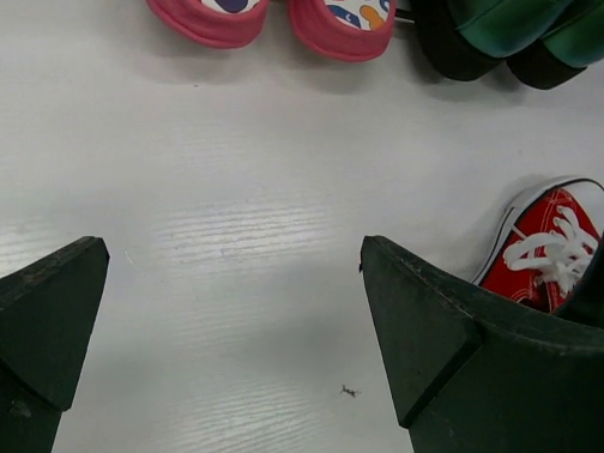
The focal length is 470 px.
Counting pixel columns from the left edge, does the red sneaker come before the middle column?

no

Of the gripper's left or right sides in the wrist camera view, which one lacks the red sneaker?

left

